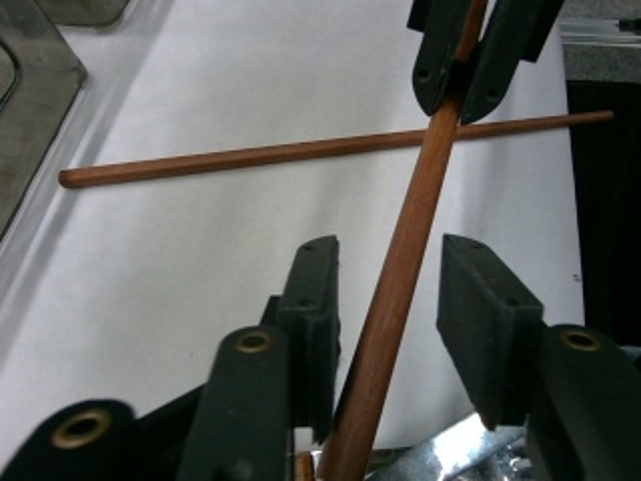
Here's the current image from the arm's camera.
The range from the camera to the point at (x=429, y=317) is 6.3 inches.
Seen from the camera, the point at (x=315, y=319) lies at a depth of 2.8 inches.
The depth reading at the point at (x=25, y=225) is 7.9 inches.
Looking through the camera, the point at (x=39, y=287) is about 7.3 inches away.
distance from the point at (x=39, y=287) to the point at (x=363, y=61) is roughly 7.1 inches
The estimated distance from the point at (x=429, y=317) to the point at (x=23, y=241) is 6.9 inches.
